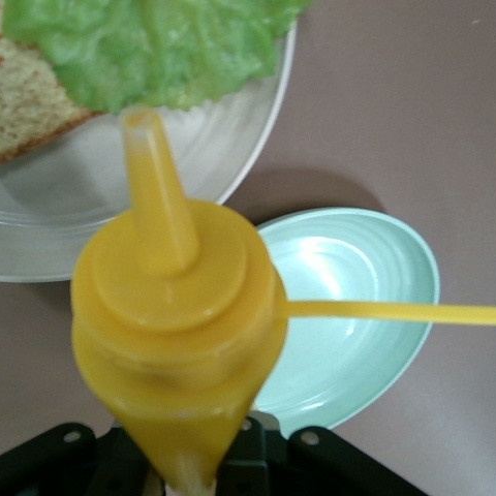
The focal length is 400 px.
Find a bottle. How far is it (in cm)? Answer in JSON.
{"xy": [173, 331], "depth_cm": 7.9}
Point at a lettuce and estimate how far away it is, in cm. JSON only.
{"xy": [158, 42], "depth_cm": 13.8}
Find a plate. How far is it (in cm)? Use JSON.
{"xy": [106, 207], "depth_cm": 18.9}
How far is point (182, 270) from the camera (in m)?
0.084
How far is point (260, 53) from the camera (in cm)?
15.1
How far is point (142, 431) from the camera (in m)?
0.087
